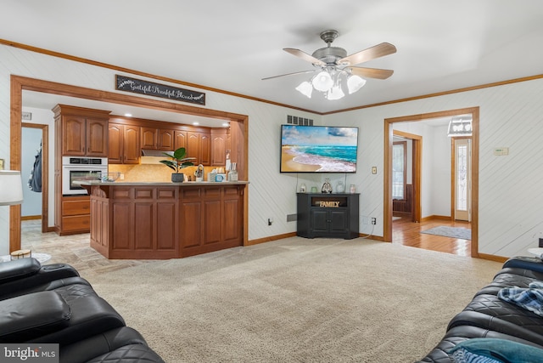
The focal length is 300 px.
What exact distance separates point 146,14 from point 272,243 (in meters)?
3.97

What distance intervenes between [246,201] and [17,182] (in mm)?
3255

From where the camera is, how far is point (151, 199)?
432cm

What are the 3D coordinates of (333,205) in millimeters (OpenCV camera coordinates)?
(1199, 463, 5898)

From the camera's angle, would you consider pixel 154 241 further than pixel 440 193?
No

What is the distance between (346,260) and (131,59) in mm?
3817

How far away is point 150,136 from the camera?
293 inches

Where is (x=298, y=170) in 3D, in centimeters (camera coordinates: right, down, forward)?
(51, -21, 581)

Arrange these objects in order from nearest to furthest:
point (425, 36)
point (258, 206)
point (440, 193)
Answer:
1. point (425, 36)
2. point (258, 206)
3. point (440, 193)

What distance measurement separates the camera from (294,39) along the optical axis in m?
3.09

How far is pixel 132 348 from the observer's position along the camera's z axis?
46.7 inches

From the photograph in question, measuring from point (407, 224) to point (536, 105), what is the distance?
4133 millimetres

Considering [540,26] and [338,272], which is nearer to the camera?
[540,26]

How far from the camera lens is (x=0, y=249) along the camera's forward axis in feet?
10.5

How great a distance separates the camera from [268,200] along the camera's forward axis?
5625 mm

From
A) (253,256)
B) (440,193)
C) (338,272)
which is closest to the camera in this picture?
(338,272)

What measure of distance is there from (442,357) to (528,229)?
4.12 meters

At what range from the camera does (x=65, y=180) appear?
19.8 ft

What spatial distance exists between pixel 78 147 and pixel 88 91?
10.1 feet

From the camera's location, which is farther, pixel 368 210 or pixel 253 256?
pixel 368 210

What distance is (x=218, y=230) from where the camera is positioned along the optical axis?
4.86 metres

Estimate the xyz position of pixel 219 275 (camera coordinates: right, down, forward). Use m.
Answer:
(-0.63, 1.13, 3.63)

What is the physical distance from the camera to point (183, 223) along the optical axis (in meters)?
4.40
